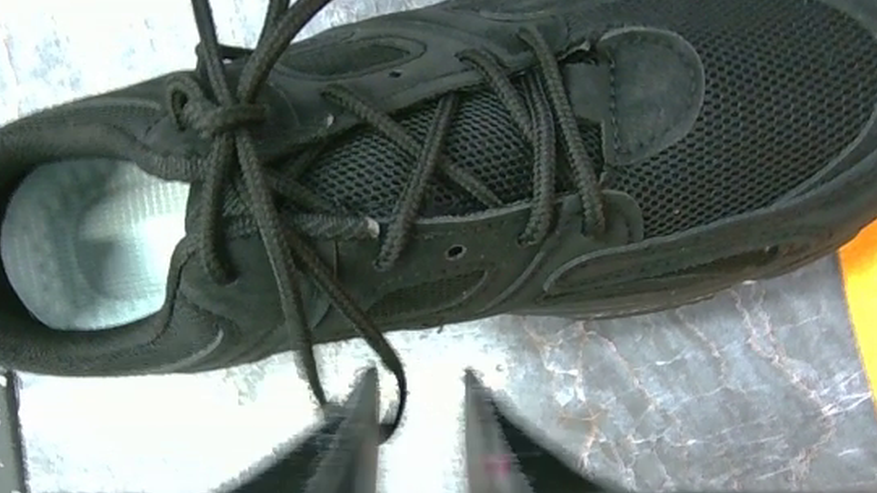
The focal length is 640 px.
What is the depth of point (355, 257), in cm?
12.5
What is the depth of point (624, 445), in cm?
21.2
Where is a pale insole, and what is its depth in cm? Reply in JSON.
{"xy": [93, 229], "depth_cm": 20.2}
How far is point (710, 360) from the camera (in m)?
0.203
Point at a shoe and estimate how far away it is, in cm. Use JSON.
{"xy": [624, 135], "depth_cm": 13.7}
